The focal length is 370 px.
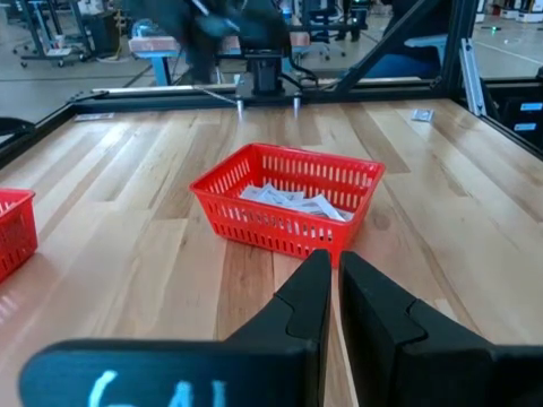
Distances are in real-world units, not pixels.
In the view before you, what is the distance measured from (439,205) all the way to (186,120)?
0.47 meters

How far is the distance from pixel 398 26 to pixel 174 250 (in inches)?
22.47

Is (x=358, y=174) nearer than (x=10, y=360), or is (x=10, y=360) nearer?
(x=10, y=360)

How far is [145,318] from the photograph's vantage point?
10.92 inches

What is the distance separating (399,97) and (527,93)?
273 millimetres

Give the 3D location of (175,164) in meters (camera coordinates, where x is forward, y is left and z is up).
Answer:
(0.515, 0.129, 0.053)

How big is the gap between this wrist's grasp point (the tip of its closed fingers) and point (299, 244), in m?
0.20

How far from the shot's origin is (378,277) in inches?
3.29

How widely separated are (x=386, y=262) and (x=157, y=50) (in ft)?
6.14

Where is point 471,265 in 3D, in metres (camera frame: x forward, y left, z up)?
(0.296, -0.170, -0.053)

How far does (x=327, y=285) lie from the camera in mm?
80

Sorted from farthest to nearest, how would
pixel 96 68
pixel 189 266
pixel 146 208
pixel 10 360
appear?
pixel 96 68
pixel 146 208
pixel 189 266
pixel 10 360

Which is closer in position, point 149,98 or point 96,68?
point 149,98

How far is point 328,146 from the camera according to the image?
21.09 inches

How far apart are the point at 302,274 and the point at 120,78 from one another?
3.42 m

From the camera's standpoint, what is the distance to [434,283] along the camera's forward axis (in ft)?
0.92

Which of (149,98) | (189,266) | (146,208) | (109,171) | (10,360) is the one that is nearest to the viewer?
(10,360)

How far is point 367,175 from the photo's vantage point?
0.35m

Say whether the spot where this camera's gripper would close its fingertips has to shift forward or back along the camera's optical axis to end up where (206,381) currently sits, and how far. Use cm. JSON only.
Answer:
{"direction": "back", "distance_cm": 7.3}

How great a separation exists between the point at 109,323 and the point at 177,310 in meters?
0.05

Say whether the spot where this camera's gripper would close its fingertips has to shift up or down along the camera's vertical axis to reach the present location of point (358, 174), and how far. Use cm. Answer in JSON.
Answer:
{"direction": "up", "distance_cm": 4.8}

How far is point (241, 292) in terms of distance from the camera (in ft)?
0.95

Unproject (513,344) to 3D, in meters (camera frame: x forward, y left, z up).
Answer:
(0.228, -0.161, -0.094)

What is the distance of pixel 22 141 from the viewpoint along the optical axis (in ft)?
1.96

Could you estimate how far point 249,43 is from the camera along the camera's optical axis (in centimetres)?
64.2

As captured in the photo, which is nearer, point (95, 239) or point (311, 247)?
point (311, 247)

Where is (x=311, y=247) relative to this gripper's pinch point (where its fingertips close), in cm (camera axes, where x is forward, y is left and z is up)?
(19.3, -1.3, -1.6)
